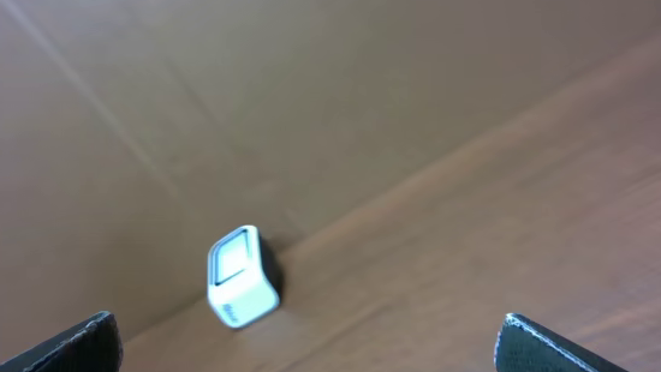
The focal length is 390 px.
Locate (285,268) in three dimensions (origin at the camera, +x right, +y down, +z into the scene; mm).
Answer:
(-74, 133, 627)

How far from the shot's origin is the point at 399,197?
59.6 centimetres

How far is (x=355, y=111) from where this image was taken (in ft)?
1.968

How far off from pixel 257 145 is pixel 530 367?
0.569 meters

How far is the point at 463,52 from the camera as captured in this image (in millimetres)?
569

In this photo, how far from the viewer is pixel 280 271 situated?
61.9 cm

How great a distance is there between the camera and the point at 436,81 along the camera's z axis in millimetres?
584

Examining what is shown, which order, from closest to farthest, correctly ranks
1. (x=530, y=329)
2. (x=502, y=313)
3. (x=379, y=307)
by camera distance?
(x=530, y=329), (x=502, y=313), (x=379, y=307)

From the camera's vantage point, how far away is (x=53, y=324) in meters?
0.763

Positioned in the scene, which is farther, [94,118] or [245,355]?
[94,118]

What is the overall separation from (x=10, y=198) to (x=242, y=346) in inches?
20.20

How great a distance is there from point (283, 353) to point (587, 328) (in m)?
0.301

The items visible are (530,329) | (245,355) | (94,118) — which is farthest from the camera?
(94,118)

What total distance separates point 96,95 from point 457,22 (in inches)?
21.61

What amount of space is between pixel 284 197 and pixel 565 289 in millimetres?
435

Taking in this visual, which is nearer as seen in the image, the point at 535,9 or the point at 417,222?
the point at 417,222

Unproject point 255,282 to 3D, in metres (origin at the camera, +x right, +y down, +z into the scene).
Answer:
(-0.102, 0.131, 0.521)

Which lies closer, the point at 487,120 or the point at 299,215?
the point at 487,120

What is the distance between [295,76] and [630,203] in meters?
0.427

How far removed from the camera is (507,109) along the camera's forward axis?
59.9 centimetres

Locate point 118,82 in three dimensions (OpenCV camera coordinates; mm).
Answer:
(-327, -160, 580)

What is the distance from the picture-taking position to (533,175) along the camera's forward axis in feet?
1.481

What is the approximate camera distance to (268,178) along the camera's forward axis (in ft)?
2.099
